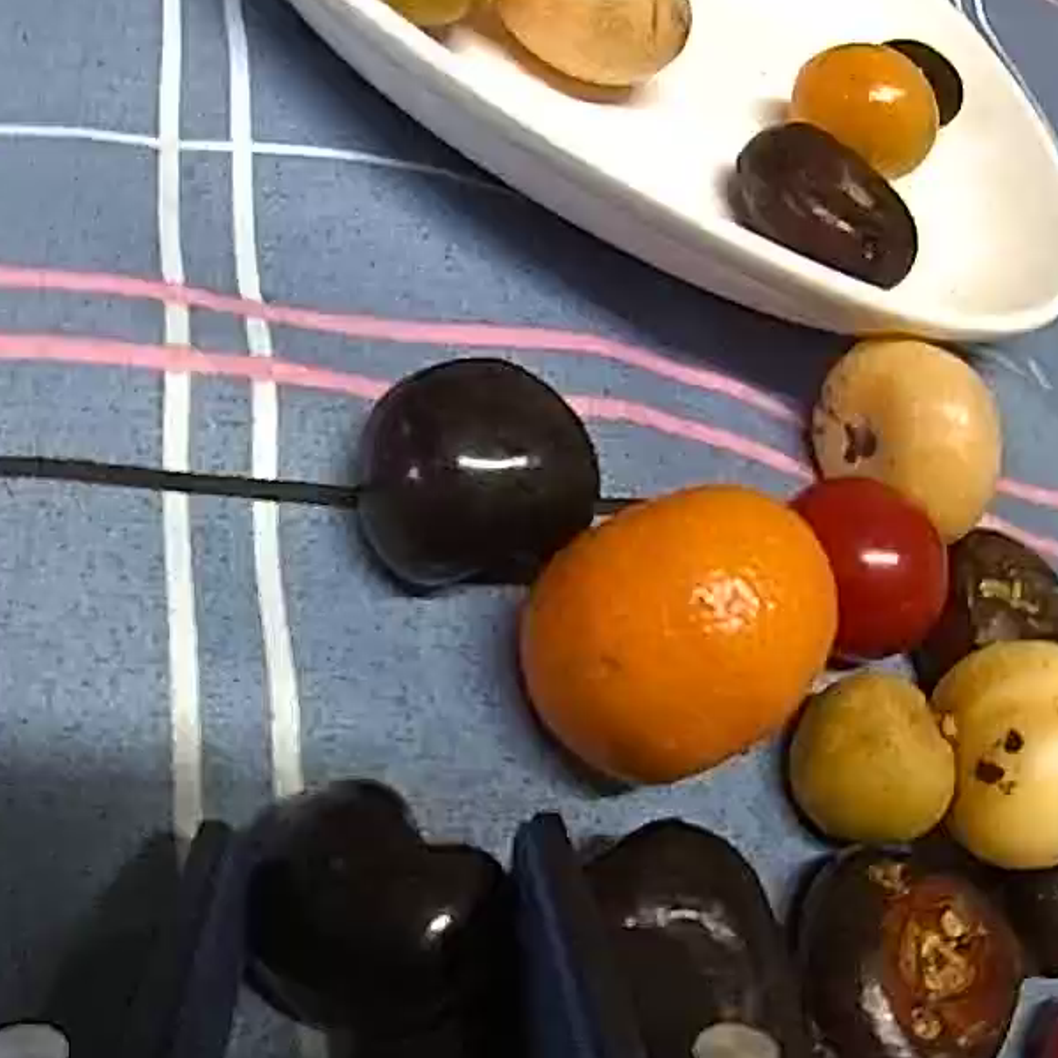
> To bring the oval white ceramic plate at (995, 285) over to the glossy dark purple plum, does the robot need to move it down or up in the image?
down
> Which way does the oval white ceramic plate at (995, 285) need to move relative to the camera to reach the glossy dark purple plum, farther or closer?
closer
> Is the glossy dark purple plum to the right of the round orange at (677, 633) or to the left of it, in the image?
left
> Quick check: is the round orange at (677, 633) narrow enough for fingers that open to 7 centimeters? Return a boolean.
true
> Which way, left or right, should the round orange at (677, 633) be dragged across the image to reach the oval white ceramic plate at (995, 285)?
right
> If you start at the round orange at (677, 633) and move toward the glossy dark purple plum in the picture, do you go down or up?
down
